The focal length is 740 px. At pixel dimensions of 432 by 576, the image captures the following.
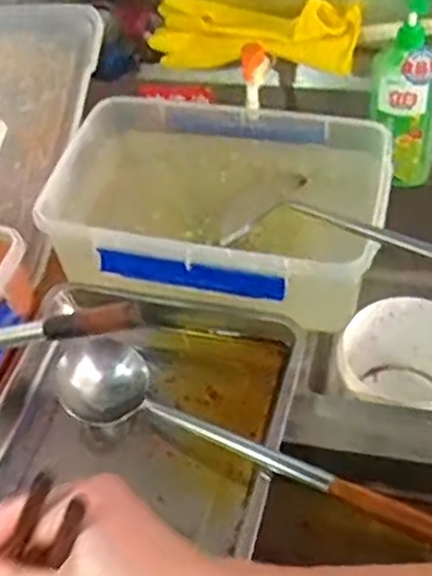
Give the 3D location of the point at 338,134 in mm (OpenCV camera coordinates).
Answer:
(160, -198, 980)

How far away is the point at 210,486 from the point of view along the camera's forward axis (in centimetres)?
85.1

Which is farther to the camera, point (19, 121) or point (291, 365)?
point (19, 121)

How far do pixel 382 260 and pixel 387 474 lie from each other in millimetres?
455

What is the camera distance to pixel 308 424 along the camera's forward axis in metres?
0.862

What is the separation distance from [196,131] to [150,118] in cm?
6.4

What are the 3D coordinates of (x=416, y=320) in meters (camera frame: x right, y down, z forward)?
(0.289, 0.046, 1.051)

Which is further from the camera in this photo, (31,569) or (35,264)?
(35,264)

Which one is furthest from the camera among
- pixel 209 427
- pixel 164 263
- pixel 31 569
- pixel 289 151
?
pixel 289 151

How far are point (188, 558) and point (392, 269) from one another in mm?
892

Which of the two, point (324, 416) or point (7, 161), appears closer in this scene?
point (324, 416)

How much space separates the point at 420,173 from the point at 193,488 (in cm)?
55.7

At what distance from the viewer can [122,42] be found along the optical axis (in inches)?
42.25

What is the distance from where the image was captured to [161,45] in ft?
3.613

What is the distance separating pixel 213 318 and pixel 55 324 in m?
0.279

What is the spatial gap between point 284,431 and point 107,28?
22.74 inches

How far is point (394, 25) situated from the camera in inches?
38.21

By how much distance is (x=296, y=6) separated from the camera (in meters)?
1.004

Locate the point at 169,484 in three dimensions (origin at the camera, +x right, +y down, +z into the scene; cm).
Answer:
(-5.6, 23.3, 86.3)

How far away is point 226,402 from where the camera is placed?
2.873 feet

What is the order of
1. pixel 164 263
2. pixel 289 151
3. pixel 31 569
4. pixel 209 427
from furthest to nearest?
1. pixel 289 151
2. pixel 164 263
3. pixel 209 427
4. pixel 31 569

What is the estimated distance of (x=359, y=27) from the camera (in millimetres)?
987

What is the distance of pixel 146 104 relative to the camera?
1024 mm
